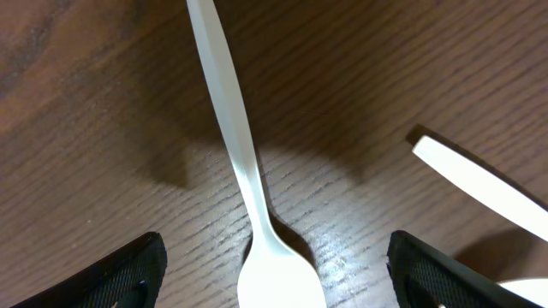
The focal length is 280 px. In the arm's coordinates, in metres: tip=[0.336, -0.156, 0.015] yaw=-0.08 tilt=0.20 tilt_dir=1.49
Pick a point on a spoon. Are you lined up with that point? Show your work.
Spoon: pixel (278, 281)
Spot straight below the gripper: (271, 223)
Gap right in the image ≈ 0.004 m
Gap up in the image ≈ -0.028 m
Image right, in the arm's axes = (cos(yaw), sin(yaw)) = (cos(-0.08), sin(-0.08)) = (0.997, -0.080)
Image up, in the arm's axes = (-sin(yaw), cos(yaw)) = (0.080, 0.997)
Move = gap right × image right + gap up × image up = 0.004 × (0.997, -0.080) + (-0.028) × (0.080, 0.997) = (0.002, -0.028) m
New position = tip + move = (0.336, -0.156) + (0.002, -0.028) = (0.338, -0.184) m
Distance to move = √(0.002² + (-0.028)²) = 0.028 m
Lined up (within 0.02 m)? 0.028 ≥ 0.02, so no
